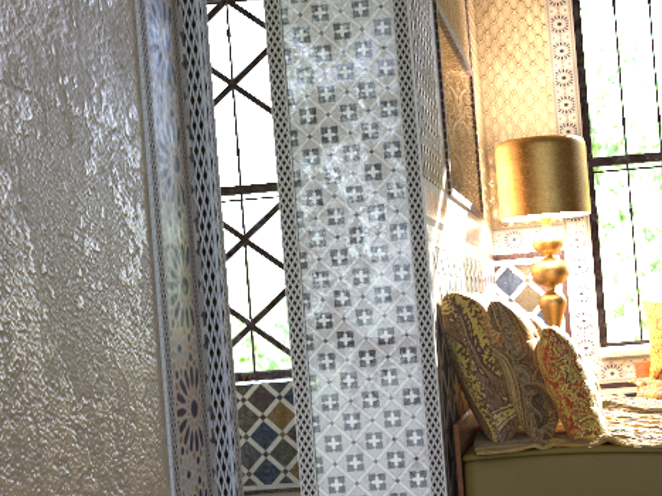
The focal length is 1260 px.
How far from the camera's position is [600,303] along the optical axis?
38.2 ft

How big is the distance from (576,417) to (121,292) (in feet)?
14.8

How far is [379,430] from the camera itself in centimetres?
601

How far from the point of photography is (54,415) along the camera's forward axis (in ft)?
6.09

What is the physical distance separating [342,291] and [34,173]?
13.9 ft

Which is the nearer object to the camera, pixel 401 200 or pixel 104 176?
pixel 104 176

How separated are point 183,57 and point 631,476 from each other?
4.22m

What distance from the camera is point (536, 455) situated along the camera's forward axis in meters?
6.23

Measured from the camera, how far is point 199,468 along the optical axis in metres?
2.45

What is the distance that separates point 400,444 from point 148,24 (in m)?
3.90

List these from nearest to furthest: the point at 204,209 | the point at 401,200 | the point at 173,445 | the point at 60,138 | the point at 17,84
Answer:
the point at 17,84, the point at 60,138, the point at 173,445, the point at 204,209, the point at 401,200

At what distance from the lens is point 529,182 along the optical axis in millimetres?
9754

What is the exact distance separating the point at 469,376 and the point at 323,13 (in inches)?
79.1

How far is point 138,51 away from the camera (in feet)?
7.70

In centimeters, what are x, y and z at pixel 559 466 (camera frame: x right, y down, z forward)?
(114, 110, 620)

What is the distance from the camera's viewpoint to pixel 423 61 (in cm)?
677

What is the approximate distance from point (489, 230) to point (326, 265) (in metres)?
4.73

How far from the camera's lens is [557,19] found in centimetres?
1088

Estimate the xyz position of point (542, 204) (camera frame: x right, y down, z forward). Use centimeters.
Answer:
(165, -34, 971)

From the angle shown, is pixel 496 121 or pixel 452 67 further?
pixel 496 121

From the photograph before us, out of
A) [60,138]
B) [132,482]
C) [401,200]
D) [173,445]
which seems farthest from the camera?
[401,200]

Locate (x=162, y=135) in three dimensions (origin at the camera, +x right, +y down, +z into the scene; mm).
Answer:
(-313, -211, 2418)

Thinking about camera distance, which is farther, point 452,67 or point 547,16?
point 547,16
